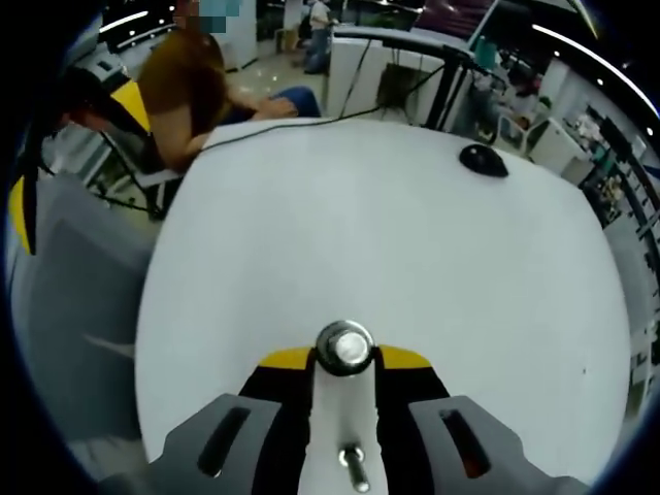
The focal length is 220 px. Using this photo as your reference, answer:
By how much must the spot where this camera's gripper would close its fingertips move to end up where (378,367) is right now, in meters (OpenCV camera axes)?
(0.015, -0.009, -0.038)

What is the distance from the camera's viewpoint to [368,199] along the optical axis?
0.775 ft

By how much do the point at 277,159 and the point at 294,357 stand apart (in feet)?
0.819

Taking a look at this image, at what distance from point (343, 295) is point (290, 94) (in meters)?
0.675

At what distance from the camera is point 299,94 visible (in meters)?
0.563

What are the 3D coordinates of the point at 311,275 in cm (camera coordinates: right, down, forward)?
(-2.2, 2.1, 18.8)

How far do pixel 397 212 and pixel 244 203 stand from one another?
0.553 feet

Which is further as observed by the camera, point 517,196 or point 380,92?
point 380,92

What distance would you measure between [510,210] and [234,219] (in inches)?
15.07

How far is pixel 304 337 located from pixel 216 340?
0.253 feet

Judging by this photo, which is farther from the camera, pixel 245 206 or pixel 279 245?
pixel 245 206

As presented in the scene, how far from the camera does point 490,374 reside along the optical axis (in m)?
0.146

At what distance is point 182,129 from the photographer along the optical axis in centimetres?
34.2

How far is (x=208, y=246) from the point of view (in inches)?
7.68

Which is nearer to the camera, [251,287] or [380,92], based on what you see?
[251,287]

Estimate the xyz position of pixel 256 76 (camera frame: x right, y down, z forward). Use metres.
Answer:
(-1.287, -2.795, 2.480)

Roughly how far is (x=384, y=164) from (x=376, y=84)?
68.24 inches

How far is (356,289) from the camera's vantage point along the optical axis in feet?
0.607

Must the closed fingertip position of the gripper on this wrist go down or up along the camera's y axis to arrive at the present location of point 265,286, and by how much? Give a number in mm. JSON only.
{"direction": "up", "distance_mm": 32}

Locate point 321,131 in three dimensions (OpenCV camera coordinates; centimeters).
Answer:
(-2.4, -18.6, 30.2)

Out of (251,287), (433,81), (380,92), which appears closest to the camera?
(251,287)

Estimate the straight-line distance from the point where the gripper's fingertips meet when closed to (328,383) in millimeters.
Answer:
44

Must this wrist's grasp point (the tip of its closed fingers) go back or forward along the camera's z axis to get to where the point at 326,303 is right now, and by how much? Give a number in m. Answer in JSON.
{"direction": "forward", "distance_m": 0.051}

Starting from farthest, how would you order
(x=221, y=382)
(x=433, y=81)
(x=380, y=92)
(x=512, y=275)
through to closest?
(x=380, y=92)
(x=433, y=81)
(x=512, y=275)
(x=221, y=382)

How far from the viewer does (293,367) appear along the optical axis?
0.081 m

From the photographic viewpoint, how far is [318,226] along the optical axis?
0.703 feet

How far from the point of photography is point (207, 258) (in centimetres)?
18.9
